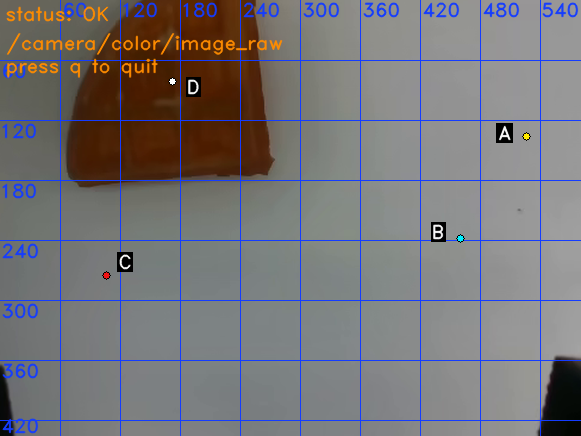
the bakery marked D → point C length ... 100 mm
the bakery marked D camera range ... 283 mm
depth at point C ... 329 mm
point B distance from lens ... 308 mm
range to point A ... 301 mm
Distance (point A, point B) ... 50 mm
